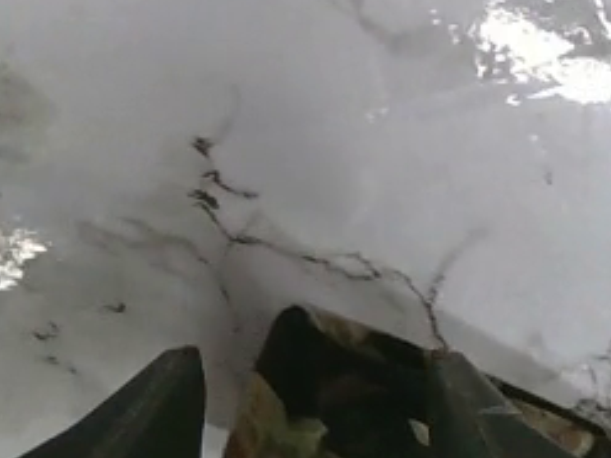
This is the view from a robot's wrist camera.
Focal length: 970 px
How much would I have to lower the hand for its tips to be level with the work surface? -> The tips are 4.0 cm up.
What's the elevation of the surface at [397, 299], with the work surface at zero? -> Its height is 0.0 cm.
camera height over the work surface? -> The camera is at 17.8 cm.
